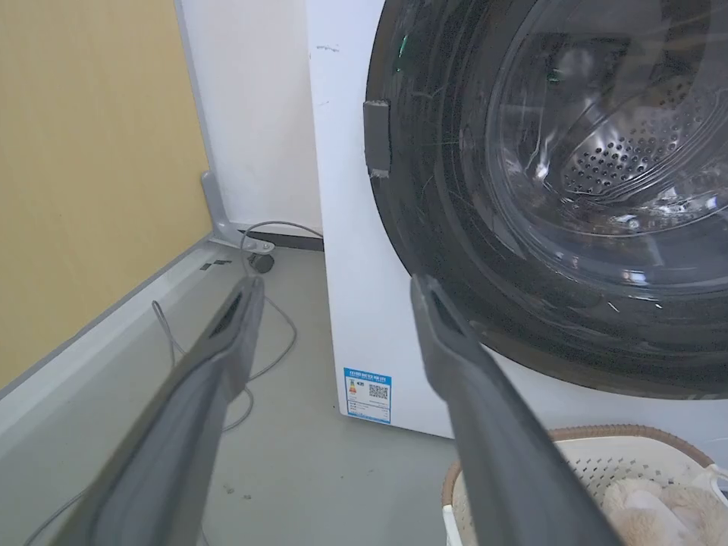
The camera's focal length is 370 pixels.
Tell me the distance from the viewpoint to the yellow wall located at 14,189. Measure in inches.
21.6 in.
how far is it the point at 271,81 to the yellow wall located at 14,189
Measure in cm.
55.2 cm.
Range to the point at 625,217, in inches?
14.4 in.
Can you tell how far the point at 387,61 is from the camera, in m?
0.272 m.
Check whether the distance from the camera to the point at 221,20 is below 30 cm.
No.
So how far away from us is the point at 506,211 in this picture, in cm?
36.7 cm.
